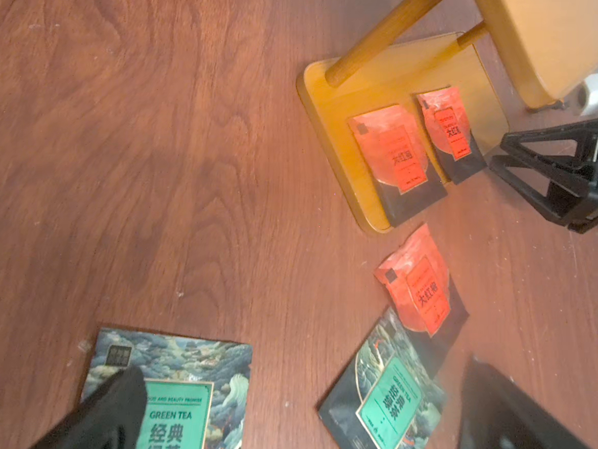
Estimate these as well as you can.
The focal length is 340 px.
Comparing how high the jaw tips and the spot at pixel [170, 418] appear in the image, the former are higher.
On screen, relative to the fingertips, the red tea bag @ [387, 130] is higher.
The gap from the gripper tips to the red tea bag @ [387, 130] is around 0.23m.
